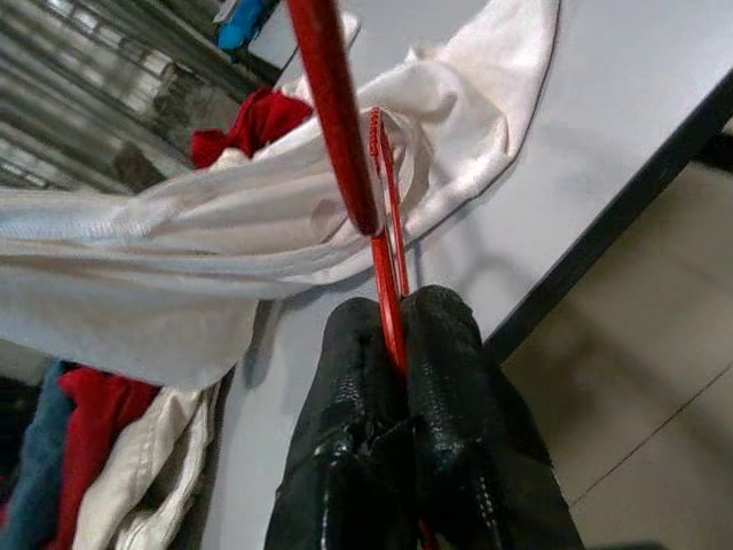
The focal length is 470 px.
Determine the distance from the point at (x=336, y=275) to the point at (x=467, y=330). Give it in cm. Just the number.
18.8
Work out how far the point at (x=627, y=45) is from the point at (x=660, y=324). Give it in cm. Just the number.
77.9
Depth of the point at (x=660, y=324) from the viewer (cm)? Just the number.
83.6
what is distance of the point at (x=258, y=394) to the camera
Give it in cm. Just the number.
31.4
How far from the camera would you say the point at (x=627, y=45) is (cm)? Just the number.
20.7
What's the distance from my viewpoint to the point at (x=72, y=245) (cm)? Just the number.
21.6
